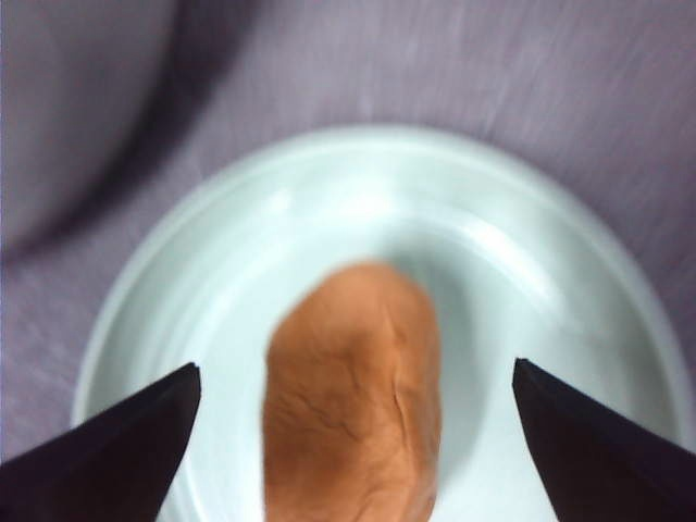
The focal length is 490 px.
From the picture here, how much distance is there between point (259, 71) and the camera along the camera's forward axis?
218 millimetres

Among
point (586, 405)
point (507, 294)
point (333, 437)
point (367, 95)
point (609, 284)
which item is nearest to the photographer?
point (586, 405)

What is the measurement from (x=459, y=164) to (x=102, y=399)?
0.152 metres

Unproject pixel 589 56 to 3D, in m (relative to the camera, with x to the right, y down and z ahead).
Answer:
(0.089, -0.078, 0.189)

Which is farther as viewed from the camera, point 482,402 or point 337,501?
point 482,402

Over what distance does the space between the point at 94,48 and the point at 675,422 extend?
0.216 meters

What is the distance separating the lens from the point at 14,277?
222 mm

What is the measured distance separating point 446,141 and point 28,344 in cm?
19.5

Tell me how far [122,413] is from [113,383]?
3.87 inches

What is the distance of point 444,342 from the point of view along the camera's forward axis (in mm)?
176

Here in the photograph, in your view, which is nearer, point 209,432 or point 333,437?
point 333,437

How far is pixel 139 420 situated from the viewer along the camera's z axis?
9.4 centimetres

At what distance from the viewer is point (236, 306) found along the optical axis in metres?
0.191

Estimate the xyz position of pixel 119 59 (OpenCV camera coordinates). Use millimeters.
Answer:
(-85, -72, 177)

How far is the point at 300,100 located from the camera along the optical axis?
0.211 metres

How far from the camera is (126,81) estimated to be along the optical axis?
0.605 ft

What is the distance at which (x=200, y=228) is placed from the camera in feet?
0.606

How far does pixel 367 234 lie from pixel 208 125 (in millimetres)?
91

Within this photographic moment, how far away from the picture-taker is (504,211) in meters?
0.169

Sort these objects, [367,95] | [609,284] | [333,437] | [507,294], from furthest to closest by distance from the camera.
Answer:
[367,95], [507,294], [609,284], [333,437]

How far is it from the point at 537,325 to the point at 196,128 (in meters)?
0.163

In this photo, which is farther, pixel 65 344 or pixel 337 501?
pixel 65 344

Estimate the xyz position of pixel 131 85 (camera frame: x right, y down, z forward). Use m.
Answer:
(-0.086, -0.066, 0.187)
